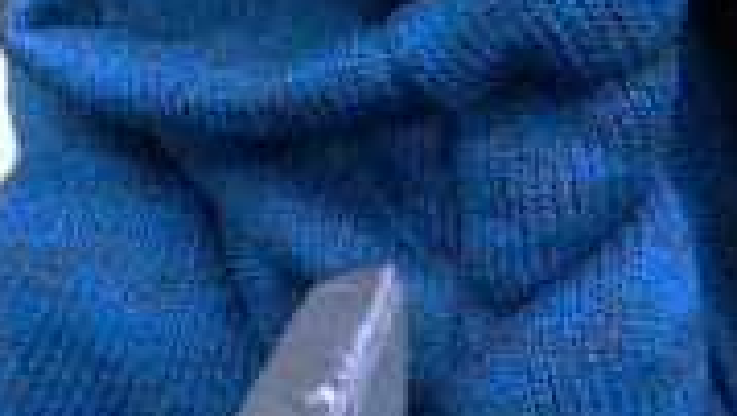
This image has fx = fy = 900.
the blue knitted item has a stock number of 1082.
Report the depth value at the blue knitted garment @ [541, 158]. A rough figure will do. Tell me briefly.
The blue knitted garment @ [541, 158] sits about 11 centimetres away.
Please tell me the depth of the surface at [405, 109] as seen from the camera. A rough figure will do. Tell me briefly.
Depth: 12 centimetres.
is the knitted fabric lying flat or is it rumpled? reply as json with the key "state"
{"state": "rumpled"}
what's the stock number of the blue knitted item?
the blue knitted item's stock number is 1082.
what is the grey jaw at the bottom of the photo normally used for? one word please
gripping
Let me know whether the surface at [203, 331] is farther from the camera than 15 centimetres. Write 1 for yes and 0 for no.
0
What is the depth value of the surface at [236, 125]? A rough figure will do. Tell me briefly.
It's roughly 12 centimetres from the lens.
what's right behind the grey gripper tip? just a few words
the blue knitted fabric
